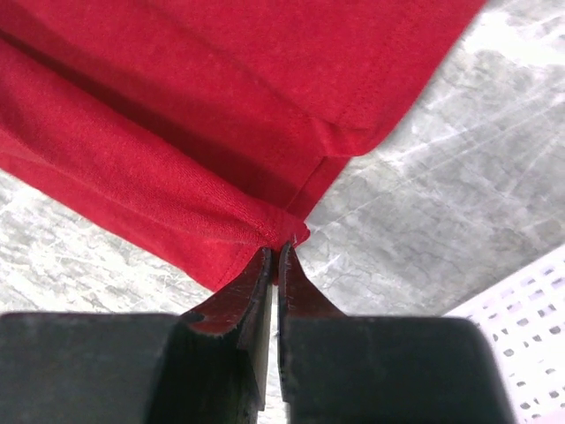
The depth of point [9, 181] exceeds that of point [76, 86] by 0.037 meters.
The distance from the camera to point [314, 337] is 0.033 meters.
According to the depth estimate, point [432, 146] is 0.167 meters from the camera.
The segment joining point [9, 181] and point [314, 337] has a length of 0.253 meters.
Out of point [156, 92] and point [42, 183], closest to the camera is point [156, 92].
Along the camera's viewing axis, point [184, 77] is 0.167 meters out.
